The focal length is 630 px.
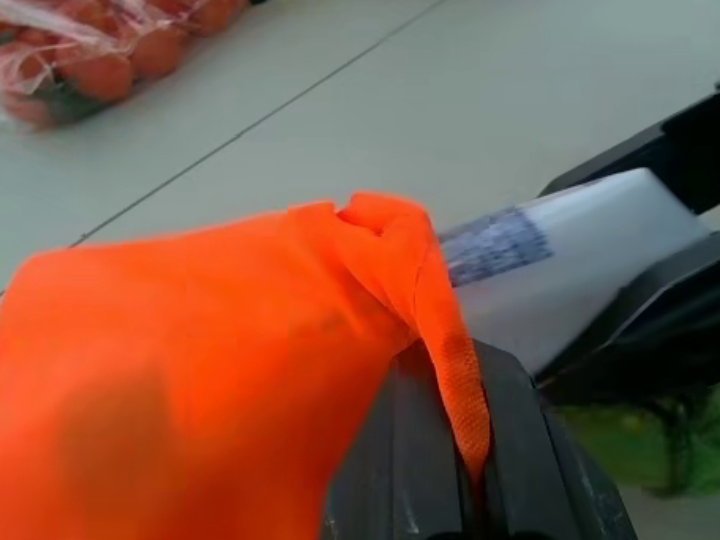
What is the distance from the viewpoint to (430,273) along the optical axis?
0.327 ft

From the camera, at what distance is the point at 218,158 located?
1.018 ft

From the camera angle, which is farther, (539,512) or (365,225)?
(365,225)

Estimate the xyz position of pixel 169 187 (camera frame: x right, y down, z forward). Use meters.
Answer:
(-0.088, -0.038, 0.297)

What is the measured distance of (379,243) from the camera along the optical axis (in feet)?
0.37

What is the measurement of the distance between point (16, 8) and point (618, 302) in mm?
380

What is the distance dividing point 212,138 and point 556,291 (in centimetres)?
25.6

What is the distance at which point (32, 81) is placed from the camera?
347mm

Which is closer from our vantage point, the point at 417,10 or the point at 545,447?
the point at 545,447

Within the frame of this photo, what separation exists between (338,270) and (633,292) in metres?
0.05

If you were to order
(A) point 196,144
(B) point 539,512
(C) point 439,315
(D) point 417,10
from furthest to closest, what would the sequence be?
1. (D) point 417,10
2. (A) point 196,144
3. (C) point 439,315
4. (B) point 539,512

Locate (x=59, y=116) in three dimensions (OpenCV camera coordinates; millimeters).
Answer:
(-173, -88, 372)

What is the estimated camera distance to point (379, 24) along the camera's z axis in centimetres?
40.9

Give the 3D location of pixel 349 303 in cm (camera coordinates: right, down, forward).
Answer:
(-0.2, 0.6, 11.2)

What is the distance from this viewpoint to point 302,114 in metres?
0.33

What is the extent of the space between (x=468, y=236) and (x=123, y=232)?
20.0 cm

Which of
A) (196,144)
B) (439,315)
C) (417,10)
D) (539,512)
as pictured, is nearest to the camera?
(539,512)

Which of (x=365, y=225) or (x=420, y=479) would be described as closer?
(x=420, y=479)

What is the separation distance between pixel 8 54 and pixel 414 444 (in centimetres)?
36.6

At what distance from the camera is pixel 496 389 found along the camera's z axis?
7.4 cm

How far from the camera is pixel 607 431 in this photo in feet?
0.41

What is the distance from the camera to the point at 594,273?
110 mm

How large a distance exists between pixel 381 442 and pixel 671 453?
8.6cm
